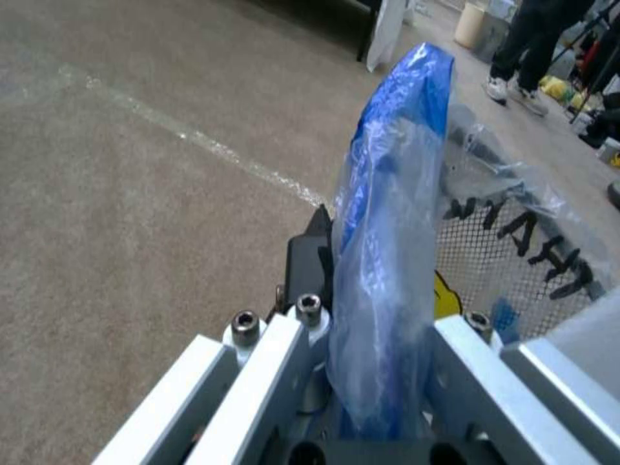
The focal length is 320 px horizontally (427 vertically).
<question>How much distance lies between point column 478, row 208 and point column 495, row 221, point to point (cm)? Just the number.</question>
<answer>1</answer>
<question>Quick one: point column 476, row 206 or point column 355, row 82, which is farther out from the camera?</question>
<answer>point column 355, row 82</answer>
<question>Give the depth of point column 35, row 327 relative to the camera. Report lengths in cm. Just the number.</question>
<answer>40</answer>
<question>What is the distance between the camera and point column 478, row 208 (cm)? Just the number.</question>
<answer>19</answer>
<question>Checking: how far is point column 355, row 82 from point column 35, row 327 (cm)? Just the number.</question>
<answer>121</answer>
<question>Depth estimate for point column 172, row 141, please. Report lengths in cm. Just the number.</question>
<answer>71</answer>
